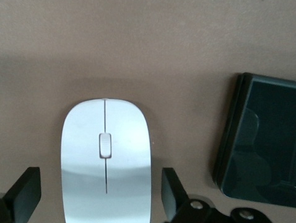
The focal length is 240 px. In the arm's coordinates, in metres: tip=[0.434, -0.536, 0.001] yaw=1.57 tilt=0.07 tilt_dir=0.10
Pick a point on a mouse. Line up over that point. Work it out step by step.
Mouse: pixel (106, 170)
Spot straight below the gripper: (101, 186)
Error right in the image ≈ 0.005 m
Error up in the image ≈ 0.019 m
Image right, in the arm's axes = (cos(yaw), sin(yaw)) = (cos(1.57), sin(1.57)) = (0.001, 1.000)
Image up, in the arm's axes = (-sin(yaw), cos(yaw)) = (-1.000, 0.001)
Move = error right × image right + error up × image up = 0.005 × (0.001, 1.000) + 0.019 × (-1.000, 0.001) = (-0.019, 0.005) m
Target = tip + move = (0.434, -0.536) + (-0.019, 0.005) = (0.415, -0.531) m
Length of the move = √((-0.019)² + 0.005²) = 0.01965 m
Lined up before moving (within 0.02 m)? 0.01965 < 0.02, so yes
